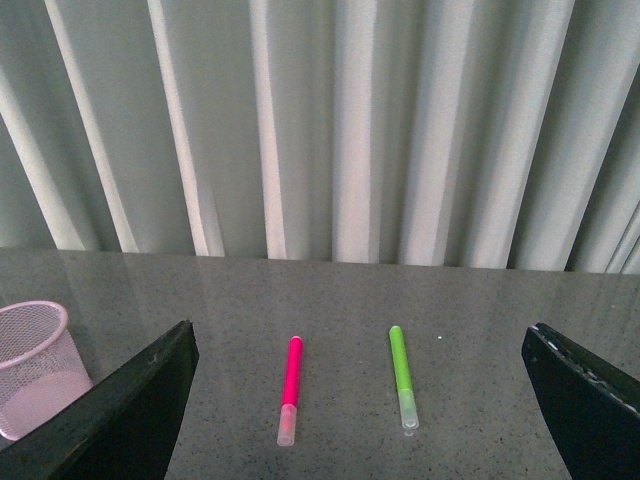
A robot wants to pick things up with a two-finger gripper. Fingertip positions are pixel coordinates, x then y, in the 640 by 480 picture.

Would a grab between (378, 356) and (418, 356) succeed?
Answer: Yes

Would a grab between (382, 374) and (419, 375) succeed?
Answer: Yes

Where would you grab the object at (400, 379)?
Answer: [[384, 373], [417, 374]]

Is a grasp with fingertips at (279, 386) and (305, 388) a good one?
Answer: Yes

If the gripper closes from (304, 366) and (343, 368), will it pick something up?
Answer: No

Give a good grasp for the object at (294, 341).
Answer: [[275, 385], [309, 386]]

